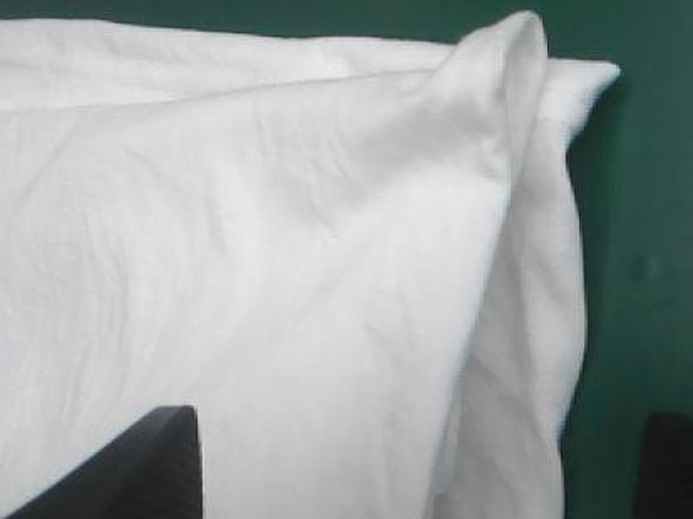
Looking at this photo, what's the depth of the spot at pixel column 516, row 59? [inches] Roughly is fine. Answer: 7 inches
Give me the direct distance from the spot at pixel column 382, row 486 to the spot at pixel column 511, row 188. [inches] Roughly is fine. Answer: 3 inches
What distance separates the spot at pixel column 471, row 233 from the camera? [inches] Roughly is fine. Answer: 7 inches
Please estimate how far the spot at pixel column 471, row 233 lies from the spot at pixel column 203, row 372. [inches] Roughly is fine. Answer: 4 inches
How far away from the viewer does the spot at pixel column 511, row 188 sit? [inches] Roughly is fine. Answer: 7 inches
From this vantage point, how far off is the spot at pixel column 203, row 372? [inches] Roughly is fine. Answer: 9 inches
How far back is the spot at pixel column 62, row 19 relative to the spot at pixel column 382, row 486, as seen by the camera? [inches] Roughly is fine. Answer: 5 inches
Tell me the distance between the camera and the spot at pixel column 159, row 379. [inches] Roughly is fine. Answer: 10 inches
